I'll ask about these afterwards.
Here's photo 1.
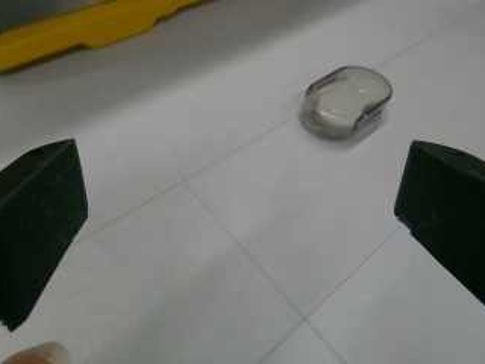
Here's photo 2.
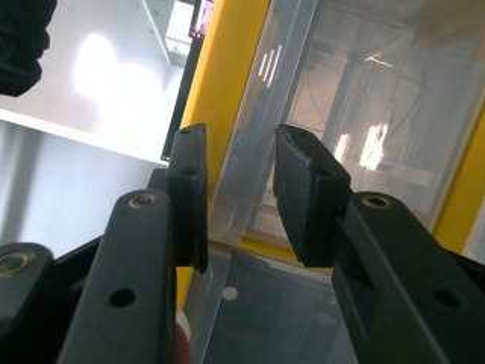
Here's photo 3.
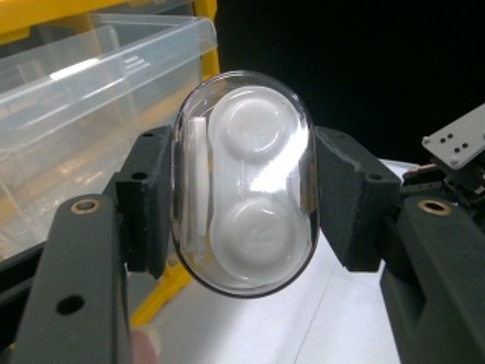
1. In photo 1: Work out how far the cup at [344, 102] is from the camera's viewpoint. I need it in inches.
8.2 inches
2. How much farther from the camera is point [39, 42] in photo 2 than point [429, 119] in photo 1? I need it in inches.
40.1 inches
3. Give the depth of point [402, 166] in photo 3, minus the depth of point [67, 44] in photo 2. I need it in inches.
-42.4 inches
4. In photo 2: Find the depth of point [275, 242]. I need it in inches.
4.7 inches
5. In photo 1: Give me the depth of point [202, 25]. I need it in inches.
10.9 inches
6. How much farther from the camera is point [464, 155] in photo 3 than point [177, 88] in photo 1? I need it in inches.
3.4 inches
